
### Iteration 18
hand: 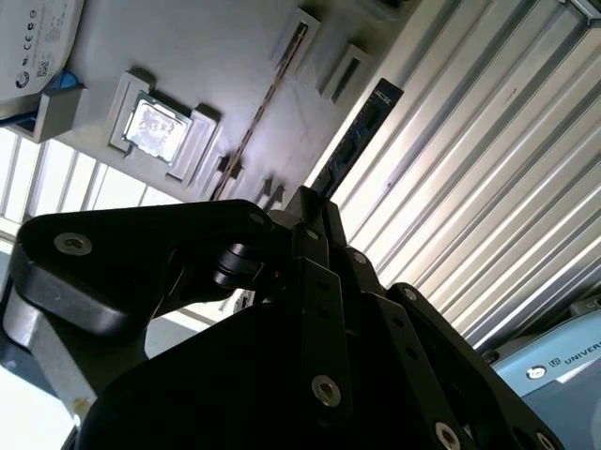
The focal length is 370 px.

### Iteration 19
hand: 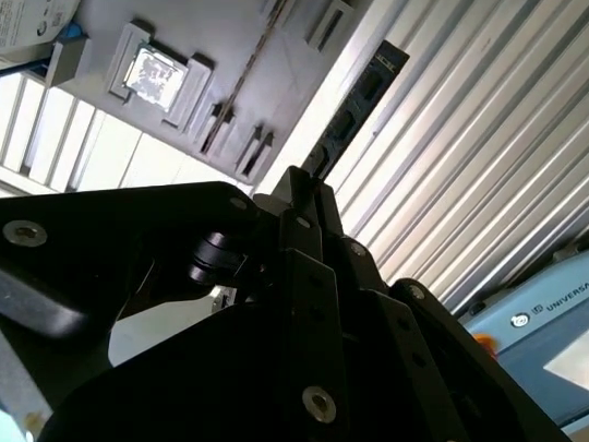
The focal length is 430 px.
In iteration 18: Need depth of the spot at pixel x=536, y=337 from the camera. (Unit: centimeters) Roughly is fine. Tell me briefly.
Around 33 centimetres.
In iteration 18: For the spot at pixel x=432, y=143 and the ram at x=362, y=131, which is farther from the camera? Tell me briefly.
That's the spot at pixel x=432, y=143.
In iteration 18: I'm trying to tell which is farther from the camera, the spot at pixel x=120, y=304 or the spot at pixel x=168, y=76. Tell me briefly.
Looks like the spot at pixel x=168, y=76.
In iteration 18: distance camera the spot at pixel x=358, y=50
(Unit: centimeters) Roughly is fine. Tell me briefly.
I'd estimate 21 centimetres.
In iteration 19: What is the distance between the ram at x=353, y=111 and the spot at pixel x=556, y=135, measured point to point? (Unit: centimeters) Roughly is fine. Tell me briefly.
Somewhere around 28 centimetres.
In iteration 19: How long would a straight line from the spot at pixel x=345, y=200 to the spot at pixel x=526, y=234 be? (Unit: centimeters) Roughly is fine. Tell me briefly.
About 17 centimetres apart.
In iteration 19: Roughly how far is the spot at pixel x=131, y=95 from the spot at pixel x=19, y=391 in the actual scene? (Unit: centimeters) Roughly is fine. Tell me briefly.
Somewhere around 29 centimetres.
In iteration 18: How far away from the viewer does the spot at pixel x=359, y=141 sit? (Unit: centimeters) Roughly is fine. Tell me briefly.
Somewhere near 14 centimetres.
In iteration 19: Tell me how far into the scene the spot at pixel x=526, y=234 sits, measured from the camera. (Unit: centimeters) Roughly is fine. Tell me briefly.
39 centimetres from the camera.
